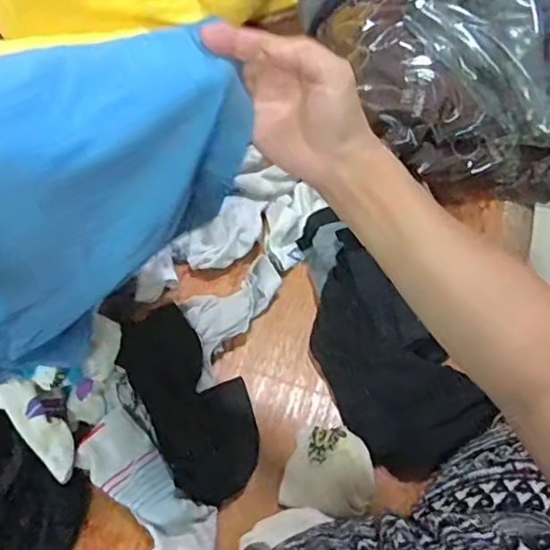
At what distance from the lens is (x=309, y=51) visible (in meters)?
0.377

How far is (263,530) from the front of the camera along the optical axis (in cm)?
60.9

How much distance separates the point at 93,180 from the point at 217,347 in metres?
0.399

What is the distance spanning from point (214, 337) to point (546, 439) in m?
0.472

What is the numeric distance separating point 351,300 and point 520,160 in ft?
1.161

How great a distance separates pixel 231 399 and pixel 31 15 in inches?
24.59

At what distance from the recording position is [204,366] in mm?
746

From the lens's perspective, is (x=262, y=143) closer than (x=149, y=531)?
Yes

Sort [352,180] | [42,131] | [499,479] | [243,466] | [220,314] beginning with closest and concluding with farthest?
[42,131], [352,180], [499,479], [243,466], [220,314]

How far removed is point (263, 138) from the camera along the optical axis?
435mm

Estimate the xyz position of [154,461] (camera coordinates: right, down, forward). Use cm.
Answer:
(-14.2, 21.8, 67.3)

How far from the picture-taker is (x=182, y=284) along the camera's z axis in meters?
0.830

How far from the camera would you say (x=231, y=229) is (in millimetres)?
831

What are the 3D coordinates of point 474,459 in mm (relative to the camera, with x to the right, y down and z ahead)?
(224, 207, 645)

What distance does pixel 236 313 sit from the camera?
2.547 feet

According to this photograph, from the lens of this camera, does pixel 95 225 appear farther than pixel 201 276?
No

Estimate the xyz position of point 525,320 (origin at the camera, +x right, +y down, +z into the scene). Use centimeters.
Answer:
(16.4, 3.0, 37.6)

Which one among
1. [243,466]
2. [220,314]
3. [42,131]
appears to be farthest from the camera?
[220,314]

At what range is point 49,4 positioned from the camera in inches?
32.09

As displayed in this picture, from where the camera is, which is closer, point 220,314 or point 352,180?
point 352,180

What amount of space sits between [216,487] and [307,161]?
1.408 ft

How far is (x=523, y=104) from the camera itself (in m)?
0.807

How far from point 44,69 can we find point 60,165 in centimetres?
6.0
